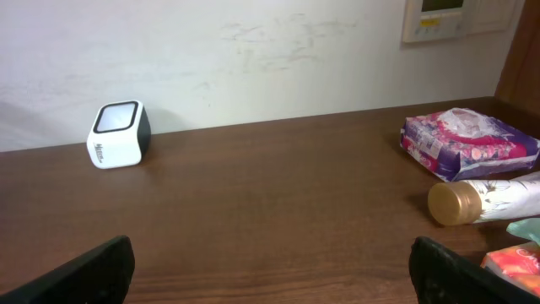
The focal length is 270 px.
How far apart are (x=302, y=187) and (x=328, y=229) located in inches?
3.59

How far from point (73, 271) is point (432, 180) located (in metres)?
0.432

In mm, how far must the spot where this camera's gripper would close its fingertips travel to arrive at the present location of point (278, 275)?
209

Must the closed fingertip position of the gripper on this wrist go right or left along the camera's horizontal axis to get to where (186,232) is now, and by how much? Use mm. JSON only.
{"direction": "left", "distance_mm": 102}

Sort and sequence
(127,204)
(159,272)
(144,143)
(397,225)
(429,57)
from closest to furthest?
(159,272) → (397,225) → (127,204) → (144,143) → (429,57)

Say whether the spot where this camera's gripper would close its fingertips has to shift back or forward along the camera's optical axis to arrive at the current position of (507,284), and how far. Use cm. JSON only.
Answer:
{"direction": "back", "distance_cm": 3.2}

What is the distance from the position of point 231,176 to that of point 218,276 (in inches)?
7.47

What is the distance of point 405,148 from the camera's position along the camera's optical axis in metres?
0.460

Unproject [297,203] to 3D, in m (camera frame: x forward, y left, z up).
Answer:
(0.377, -0.041, -0.072)

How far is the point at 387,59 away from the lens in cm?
60.0

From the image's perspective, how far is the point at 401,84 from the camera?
628 millimetres

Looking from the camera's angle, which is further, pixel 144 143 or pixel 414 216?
pixel 144 143

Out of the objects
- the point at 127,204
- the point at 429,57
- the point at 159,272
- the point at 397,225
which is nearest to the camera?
the point at 159,272

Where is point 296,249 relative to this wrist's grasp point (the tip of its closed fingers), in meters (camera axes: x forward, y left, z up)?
(0.214, -0.033, -0.076)

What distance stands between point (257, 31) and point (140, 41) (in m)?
0.238

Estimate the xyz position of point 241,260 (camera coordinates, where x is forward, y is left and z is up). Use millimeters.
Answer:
(301, 28, -121)

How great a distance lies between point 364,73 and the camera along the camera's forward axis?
0.612m

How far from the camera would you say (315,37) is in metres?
0.569

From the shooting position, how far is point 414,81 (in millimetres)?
627

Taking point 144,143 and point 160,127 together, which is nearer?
point 144,143

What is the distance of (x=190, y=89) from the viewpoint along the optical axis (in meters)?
0.600

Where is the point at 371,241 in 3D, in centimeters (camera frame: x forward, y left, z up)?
(30.7, -11.7, -10.2)

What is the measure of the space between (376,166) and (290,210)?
0.169m

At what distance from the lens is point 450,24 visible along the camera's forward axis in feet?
1.844

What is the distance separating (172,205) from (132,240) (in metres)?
0.072

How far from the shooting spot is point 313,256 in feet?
0.978

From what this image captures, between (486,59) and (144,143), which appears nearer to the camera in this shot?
(144,143)
